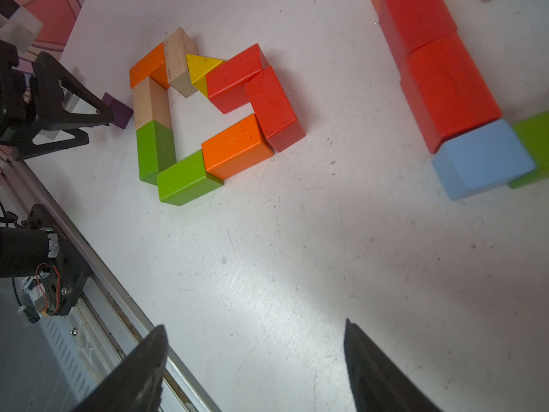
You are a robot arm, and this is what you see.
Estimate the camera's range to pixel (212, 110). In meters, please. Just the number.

0.261

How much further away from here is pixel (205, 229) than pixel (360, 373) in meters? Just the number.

0.152

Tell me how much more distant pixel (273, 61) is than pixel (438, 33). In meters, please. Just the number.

0.084

